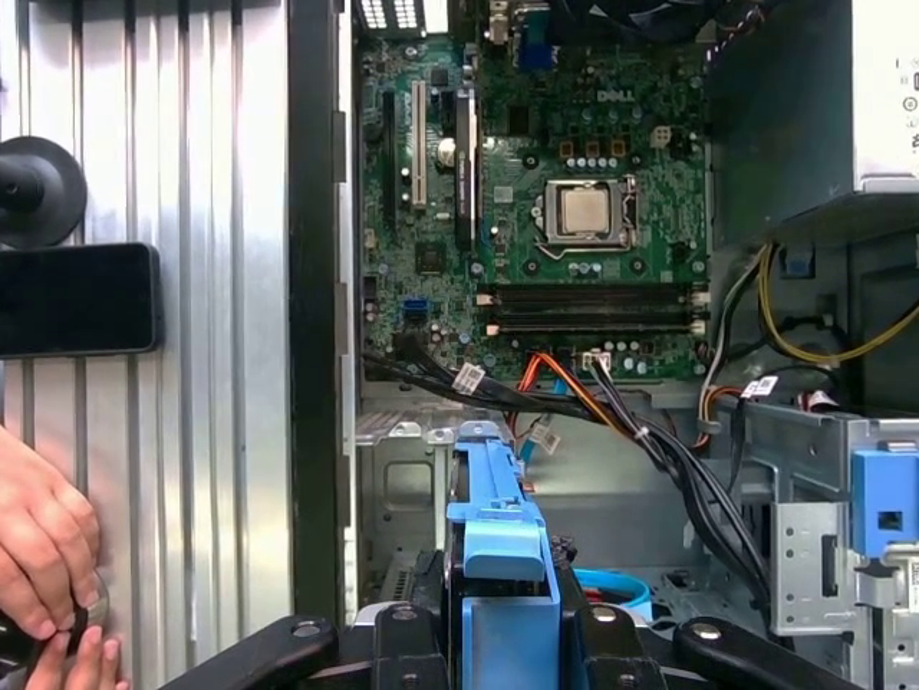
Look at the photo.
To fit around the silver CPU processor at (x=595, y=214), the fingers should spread 7 cm.
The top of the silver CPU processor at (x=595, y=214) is 2 cm above the table.
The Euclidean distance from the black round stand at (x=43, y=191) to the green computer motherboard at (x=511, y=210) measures 34 cm.
